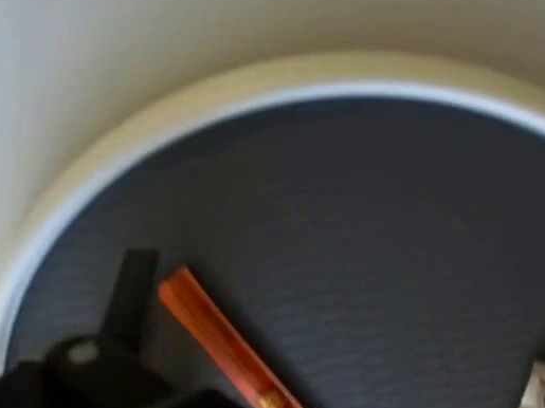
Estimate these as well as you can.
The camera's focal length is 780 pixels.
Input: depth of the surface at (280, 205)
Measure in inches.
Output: Roughly 16.2in from the viewpoint.
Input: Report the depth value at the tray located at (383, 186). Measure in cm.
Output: The camera is 40.6cm from the tray located at (383, 186).
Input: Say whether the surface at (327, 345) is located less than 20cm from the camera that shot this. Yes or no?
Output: No.
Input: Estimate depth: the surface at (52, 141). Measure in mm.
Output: It's 425mm away.
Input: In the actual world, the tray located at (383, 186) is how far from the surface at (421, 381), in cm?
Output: roughly 12.4cm
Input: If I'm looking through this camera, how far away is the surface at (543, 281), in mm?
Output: It's 426mm away.
